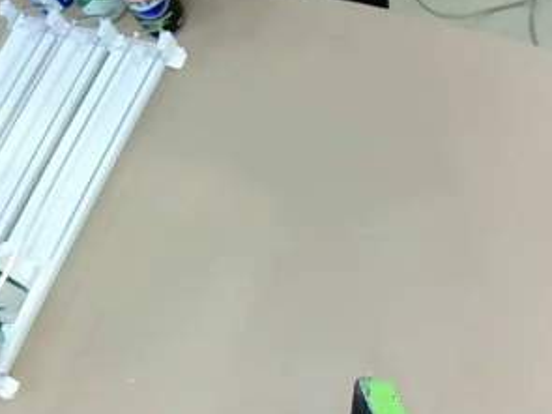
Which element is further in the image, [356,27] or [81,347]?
[356,27]

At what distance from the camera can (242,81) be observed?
25.50 inches

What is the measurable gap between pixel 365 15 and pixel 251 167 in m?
0.19

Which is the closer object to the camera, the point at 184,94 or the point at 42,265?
the point at 42,265

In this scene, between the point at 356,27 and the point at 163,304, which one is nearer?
the point at 163,304

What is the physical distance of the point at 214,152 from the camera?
0.62m

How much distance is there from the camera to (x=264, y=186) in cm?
60.3

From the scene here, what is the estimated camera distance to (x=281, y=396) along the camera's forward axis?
0.53 metres

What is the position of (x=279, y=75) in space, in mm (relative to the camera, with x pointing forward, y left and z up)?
(642, -5, 124)

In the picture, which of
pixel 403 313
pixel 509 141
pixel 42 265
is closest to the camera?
pixel 403 313

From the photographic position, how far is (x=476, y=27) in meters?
1.64

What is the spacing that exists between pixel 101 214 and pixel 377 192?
25.4 centimetres

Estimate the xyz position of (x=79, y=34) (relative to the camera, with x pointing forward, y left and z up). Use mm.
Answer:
(699, 209, 186)

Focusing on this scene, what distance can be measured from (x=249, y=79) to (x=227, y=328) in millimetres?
239

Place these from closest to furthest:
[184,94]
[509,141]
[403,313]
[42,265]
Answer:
[403,313]
[509,141]
[42,265]
[184,94]

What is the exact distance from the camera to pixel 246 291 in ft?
1.87

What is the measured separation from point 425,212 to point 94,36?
0.39m

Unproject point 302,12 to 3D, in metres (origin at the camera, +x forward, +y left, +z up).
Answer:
(0.663, -0.029, 0.193)

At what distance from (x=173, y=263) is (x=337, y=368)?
171mm

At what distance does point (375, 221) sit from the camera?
57.2 cm

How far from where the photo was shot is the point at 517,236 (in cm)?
54.2

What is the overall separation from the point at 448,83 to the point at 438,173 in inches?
3.51

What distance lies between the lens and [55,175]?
64.6 cm
